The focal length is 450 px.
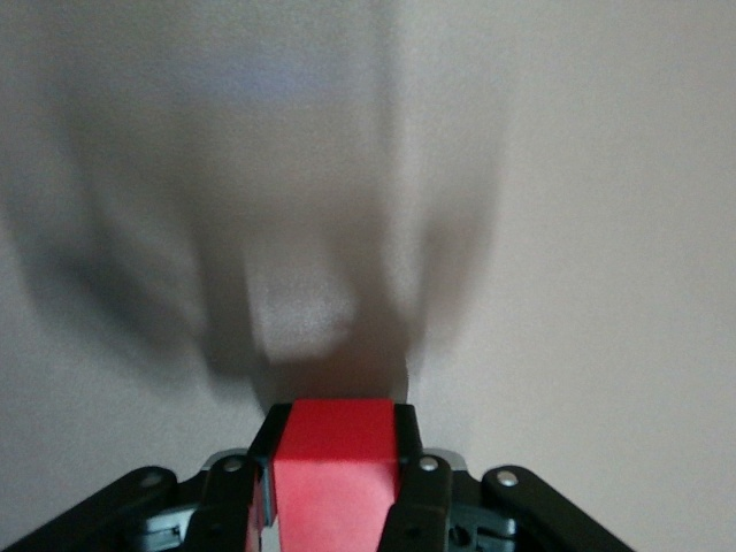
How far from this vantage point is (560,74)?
0.395 feet

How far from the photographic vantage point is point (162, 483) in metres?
0.108

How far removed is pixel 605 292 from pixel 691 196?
0.039 meters

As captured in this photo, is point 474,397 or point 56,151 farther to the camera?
point 474,397

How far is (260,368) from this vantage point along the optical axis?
0.493ft

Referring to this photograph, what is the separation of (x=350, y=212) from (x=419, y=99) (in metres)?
0.036

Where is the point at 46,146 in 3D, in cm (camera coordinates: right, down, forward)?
(-8.5, -3.5, 11.6)

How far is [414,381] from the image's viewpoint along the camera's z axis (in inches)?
6.20

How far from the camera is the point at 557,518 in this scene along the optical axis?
9.4 centimetres

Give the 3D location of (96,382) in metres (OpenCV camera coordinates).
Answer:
(-0.091, 0.033, 0.145)

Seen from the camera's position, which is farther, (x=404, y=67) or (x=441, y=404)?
(x=441, y=404)

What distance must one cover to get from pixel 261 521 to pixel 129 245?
8.5 centimetres

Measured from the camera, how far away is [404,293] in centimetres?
14.4

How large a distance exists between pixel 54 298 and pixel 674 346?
207mm

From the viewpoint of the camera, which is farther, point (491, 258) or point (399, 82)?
point (491, 258)

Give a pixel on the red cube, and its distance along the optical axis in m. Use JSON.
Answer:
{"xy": [332, 483], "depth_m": 0.117}

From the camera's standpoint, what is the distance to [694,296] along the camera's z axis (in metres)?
0.153

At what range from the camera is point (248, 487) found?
0.106 m
